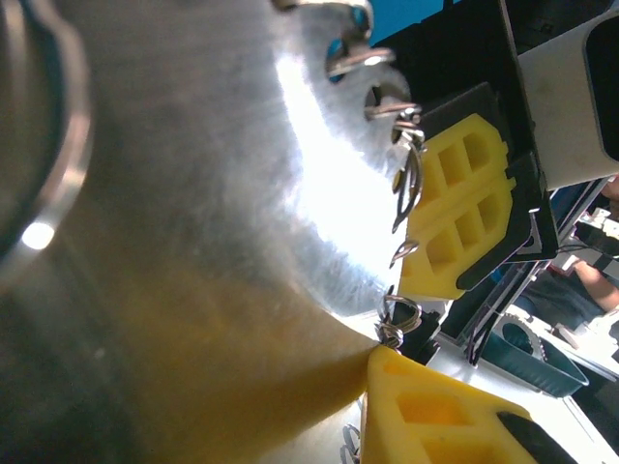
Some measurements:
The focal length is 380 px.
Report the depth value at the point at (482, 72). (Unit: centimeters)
Its depth is about 11.8 centimeters.
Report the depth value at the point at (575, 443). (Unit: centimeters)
Its depth is about 67.2 centimeters.
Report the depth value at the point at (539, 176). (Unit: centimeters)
Its depth is about 12.1 centimeters.
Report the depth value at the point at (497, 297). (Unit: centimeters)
Its depth is about 76.5 centimeters.
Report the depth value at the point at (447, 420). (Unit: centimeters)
Its depth is about 6.7 centimeters.
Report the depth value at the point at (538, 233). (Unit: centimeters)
Its depth is about 14.3 centimeters.
